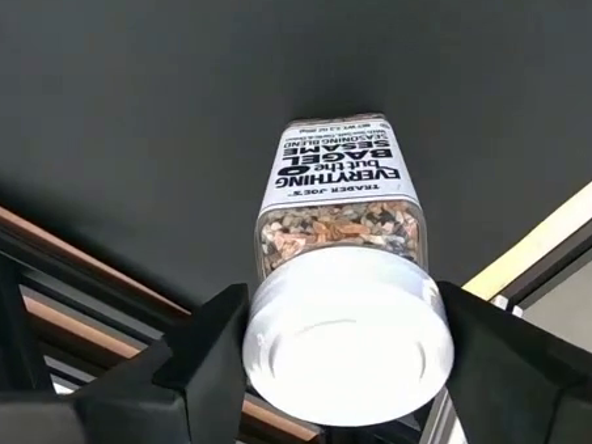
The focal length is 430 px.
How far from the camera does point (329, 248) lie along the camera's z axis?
0.303 ft

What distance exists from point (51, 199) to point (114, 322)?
0.219ft

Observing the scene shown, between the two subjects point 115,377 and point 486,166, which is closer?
point 115,377

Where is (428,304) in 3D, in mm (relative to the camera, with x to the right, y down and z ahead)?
(27, 17, 84)

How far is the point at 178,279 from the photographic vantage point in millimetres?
218

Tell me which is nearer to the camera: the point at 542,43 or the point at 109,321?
the point at 542,43

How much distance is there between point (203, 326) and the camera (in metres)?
0.077

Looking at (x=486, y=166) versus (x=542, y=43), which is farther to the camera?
(x=486, y=166)

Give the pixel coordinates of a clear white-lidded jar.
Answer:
(345,292)

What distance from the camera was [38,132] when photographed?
17.9cm

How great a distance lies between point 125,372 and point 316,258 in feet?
0.144

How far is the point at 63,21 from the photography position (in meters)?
0.156

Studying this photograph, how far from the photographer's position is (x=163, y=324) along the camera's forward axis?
218 mm

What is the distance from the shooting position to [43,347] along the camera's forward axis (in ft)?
0.721

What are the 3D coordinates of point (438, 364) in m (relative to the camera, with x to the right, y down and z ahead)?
(0.030, 0.030, 0.088)

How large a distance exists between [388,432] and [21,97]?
248 mm

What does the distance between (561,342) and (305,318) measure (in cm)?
4.5

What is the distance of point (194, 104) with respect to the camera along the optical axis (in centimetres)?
17.0
